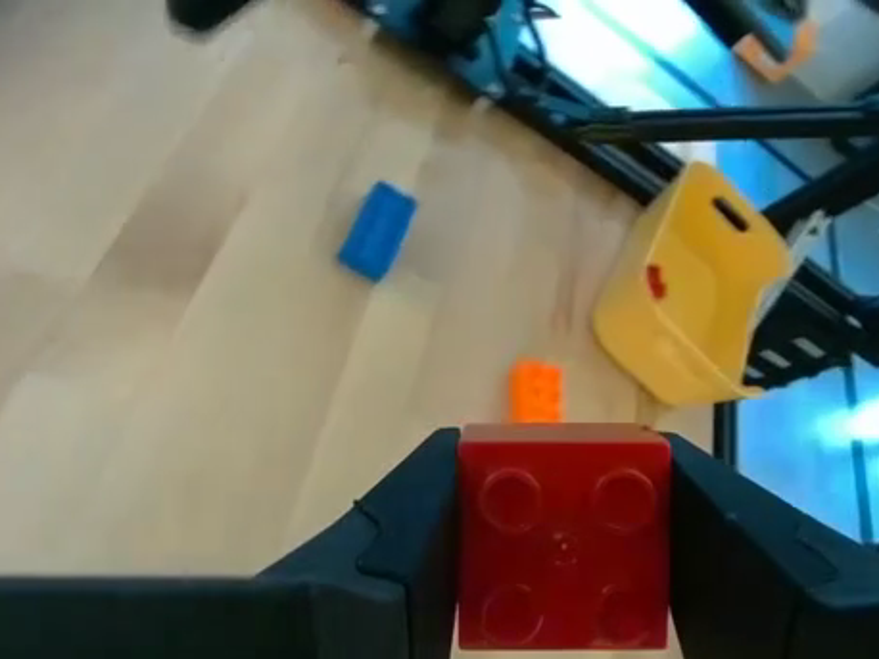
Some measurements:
**50 millimetres of clearance, enough for the blue oblong block @ column 388, row 210?**
Yes

**closer one? the blue oblong block @ column 388, row 210 / the red block @ column 563, row 483
Answer in a sentence.**
Pretty sure it's the red block.

**What's the range from the camera to the orange square block @ column 536, row 375, in millimeters? Tell me briefly.**
Estimated at 444 millimetres.

**Judging from the image, how far is the orange square block @ column 536, row 375 from the blue oblong block @ column 388, row 210, in millimeters? Answer in a sentence.**
That's roughly 153 millimetres.

